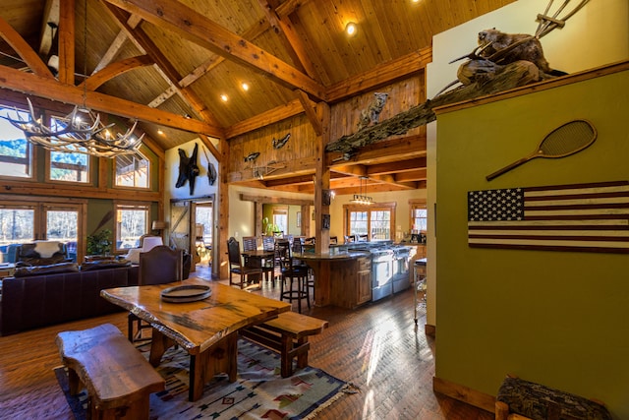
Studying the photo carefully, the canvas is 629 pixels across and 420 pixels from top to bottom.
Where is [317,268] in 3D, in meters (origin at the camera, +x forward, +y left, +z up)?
(4.70, -0.06, -0.96)

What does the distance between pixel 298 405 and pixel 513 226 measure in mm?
2052

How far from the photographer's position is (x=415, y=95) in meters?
3.94

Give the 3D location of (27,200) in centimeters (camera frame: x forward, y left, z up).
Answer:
(710, 720, 25)

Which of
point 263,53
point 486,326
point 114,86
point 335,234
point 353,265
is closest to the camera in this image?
point 486,326

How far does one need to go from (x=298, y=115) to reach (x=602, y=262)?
4.79 m

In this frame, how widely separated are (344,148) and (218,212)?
4.03 meters

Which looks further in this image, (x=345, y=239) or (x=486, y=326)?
(x=345, y=239)

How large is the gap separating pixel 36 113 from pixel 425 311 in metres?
9.98

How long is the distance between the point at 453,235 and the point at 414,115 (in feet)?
5.11

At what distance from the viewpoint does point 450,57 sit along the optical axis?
10.9 ft

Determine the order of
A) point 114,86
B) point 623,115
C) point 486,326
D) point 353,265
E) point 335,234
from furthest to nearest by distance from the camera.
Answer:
point 335,234
point 114,86
point 353,265
point 486,326
point 623,115

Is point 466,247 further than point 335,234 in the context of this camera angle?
No

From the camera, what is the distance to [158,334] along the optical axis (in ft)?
8.68

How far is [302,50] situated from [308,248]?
3.58 meters

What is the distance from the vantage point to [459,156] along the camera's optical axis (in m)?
2.25

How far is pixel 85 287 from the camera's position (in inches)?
158

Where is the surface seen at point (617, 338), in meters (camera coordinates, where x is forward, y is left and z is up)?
(1.66, -1.77, -0.75)

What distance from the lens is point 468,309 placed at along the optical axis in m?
2.17

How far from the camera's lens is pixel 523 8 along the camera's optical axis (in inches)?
114

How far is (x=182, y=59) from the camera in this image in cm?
568

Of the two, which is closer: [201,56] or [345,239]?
[201,56]

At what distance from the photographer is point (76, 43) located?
252 inches
